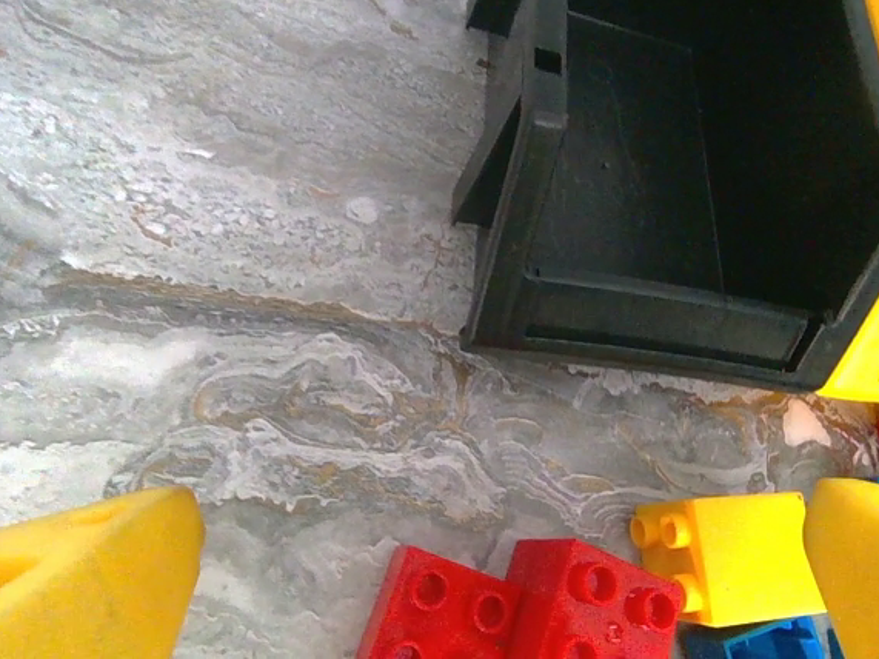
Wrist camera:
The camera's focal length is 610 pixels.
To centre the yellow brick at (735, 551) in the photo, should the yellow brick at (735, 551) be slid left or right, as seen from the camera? Left
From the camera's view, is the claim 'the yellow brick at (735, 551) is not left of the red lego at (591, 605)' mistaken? No
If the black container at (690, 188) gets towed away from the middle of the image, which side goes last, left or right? Left
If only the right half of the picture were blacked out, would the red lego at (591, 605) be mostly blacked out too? Yes
